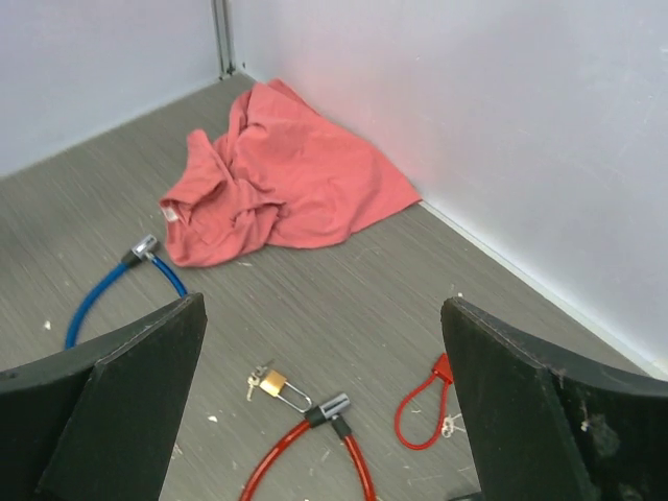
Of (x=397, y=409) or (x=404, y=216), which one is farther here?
(x=404, y=216)

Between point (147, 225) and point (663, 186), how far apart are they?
746 millimetres

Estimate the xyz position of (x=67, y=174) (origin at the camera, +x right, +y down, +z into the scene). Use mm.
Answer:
(-476, -147, 740)

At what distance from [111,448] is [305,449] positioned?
484 millimetres

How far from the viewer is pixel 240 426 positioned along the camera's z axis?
20.91 inches

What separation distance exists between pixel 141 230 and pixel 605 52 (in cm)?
69.8

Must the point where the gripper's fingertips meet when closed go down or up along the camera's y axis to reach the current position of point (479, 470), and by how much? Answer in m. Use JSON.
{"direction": "down", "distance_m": 0.042}

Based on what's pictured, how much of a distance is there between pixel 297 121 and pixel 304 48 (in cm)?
14.1

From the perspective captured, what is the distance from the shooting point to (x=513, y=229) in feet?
2.27

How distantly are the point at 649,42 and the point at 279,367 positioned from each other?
58.5 centimetres

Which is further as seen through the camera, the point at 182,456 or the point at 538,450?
the point at 182,456

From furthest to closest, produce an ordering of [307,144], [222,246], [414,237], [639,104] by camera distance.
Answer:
1. [307,144]
2. [414,237]
3. [222,246]
4. [639,104]

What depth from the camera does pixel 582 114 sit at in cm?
51.9

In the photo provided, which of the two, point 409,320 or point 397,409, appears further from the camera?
point 409,320

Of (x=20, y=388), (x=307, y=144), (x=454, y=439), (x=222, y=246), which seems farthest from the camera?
(x=307, y=144)

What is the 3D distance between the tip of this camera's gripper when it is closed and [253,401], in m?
0.45

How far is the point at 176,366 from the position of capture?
122 mm

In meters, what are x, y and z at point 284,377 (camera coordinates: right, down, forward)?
(-0.061, 0.171, 0.572)

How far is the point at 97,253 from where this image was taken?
25.78 inches

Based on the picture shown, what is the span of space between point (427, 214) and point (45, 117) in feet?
2.42

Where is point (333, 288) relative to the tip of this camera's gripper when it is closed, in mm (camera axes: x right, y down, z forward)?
(10, 36, 510)

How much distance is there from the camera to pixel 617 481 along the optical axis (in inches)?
2.50

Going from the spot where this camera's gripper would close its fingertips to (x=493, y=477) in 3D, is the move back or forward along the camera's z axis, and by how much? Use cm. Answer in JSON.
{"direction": "back", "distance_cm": 4.5}

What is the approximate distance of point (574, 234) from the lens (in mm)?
619

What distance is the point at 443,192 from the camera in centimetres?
75.8

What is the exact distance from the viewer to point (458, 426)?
0.56 meters

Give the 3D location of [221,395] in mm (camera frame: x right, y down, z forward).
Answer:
(-144, 189, 551)
